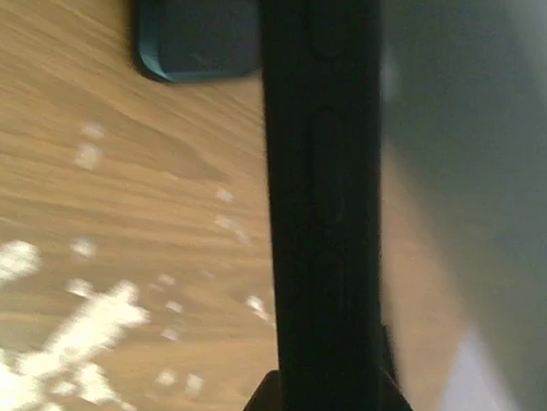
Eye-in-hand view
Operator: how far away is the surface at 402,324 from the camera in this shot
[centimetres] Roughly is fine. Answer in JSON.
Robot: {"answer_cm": 55}
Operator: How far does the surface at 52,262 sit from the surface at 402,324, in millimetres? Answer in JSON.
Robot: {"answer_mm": 409}
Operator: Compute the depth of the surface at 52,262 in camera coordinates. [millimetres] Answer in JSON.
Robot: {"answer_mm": 225}
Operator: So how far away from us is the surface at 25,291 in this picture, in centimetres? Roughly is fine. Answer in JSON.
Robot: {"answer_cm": 22}
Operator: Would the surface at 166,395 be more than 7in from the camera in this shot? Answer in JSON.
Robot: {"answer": true}
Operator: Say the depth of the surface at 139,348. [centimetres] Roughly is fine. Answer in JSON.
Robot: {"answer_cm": 27}
